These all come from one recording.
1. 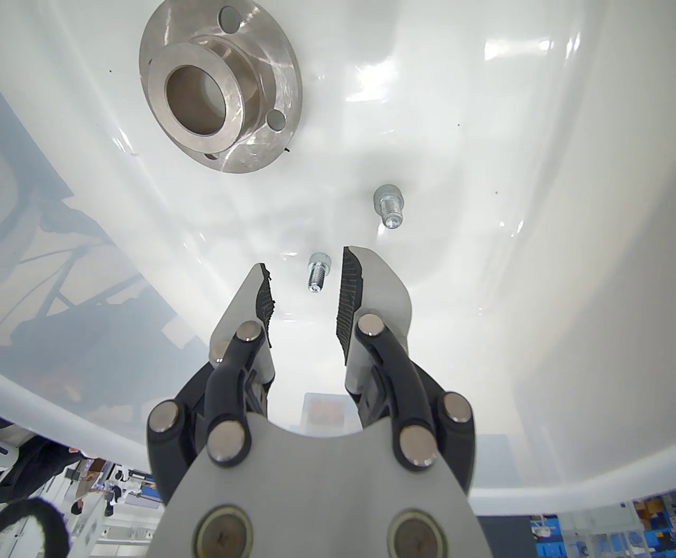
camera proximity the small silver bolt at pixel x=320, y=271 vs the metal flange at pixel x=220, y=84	metal flange
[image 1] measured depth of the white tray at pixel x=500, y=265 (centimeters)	12.9
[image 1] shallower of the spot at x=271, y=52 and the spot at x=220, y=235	spot at x=271, y=52
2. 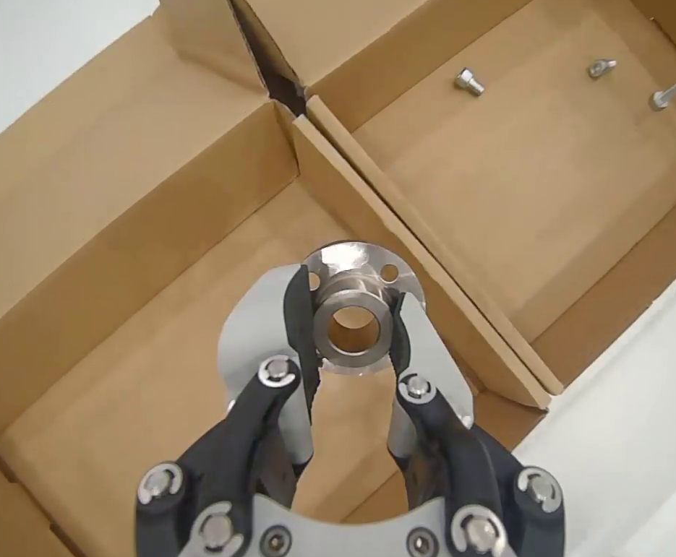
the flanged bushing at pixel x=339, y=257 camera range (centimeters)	13.1
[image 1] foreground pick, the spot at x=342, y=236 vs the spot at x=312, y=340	spot at x=342, y=236
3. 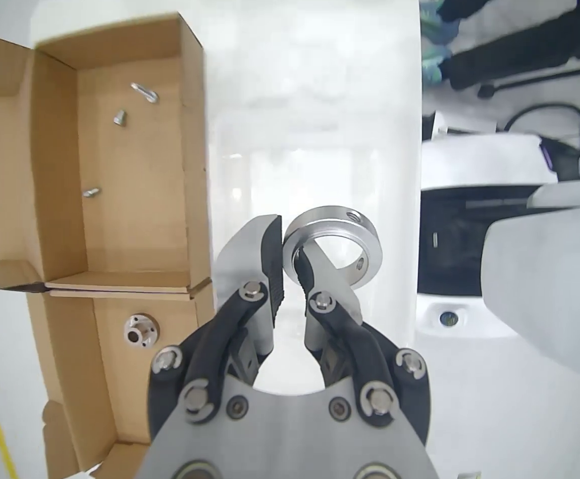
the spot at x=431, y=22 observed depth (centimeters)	82.6
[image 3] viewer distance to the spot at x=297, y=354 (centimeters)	35.2
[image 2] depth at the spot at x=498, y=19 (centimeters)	26.6
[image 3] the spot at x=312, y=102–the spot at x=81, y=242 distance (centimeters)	40.0
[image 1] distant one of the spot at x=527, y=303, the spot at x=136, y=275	spot at x=136, y=275
